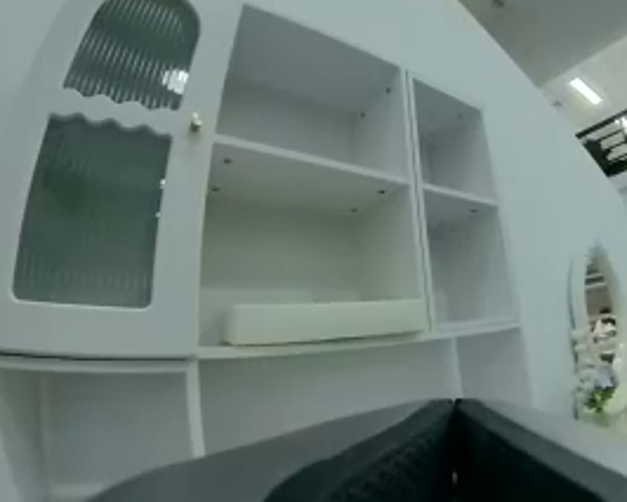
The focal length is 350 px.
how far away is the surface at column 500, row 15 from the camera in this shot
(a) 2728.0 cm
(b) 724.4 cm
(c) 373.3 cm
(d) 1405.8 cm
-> c
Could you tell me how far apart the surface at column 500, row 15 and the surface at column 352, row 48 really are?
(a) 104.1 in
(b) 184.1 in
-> b
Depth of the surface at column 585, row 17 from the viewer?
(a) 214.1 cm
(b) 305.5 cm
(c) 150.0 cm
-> b
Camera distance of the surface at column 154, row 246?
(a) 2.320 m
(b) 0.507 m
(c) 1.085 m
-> b
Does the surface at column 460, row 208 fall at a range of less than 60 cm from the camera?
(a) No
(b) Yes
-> a
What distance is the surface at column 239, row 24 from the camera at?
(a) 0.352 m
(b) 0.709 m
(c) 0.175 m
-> b
